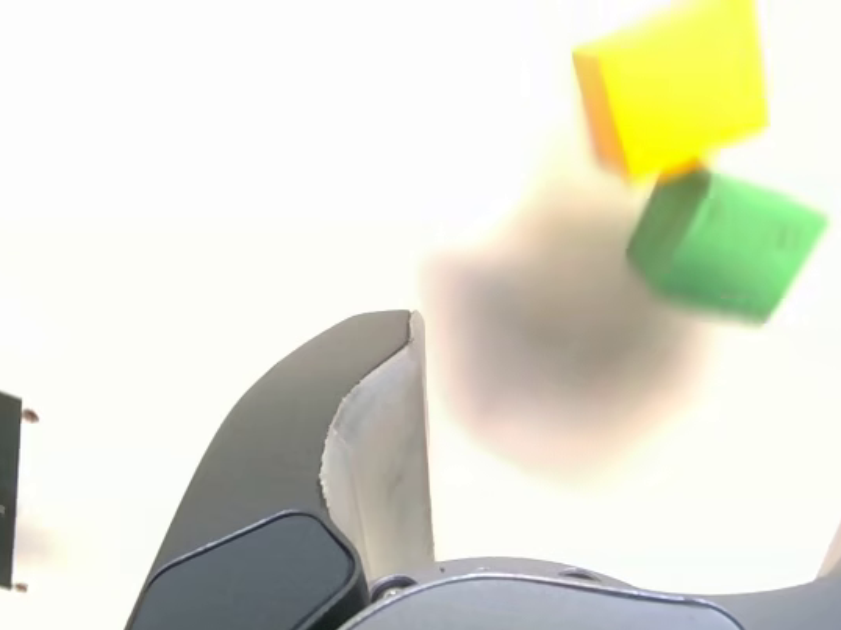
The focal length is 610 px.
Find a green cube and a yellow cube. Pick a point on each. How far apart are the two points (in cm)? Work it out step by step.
Green cube: pixel (721, 244), depth ~ 18.7 cm
Yellow cube: pixel (672, 88), depth ~ 16.5 cm
Gap in the image plane ~ 4.5 cm
Depth gap = 18.7 - 16.5 = 2.2 cm
Total distance = sqrt(gap in the image plane**2 + depth gap**2) = sqrt(4.5**2 + 2.2**2) = 5.0 cm
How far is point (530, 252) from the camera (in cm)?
23.4
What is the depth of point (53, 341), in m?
0.265
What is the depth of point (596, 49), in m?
0.169
